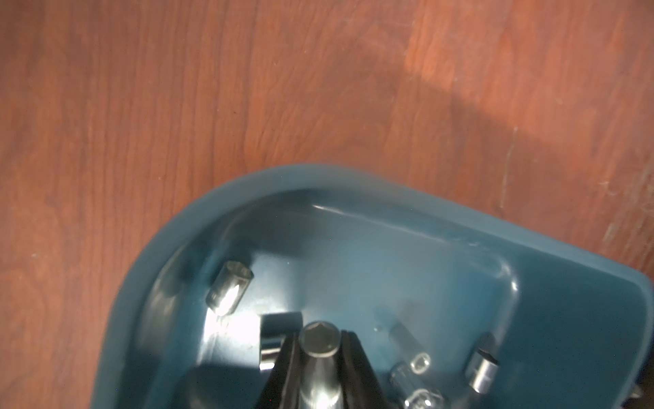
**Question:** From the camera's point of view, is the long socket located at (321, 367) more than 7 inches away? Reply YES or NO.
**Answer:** NO

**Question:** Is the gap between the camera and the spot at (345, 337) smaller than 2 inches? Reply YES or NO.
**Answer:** NO

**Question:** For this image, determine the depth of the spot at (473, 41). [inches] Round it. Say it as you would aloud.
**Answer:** Five inches

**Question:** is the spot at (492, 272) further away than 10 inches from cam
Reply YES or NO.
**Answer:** NO

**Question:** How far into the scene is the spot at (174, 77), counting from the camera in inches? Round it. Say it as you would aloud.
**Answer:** Four inches

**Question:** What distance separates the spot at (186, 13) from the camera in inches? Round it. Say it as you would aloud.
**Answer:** Four inches

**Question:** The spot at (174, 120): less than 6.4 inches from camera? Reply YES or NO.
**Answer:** YES

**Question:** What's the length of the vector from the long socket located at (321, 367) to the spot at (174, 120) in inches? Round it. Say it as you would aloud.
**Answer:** Four inches

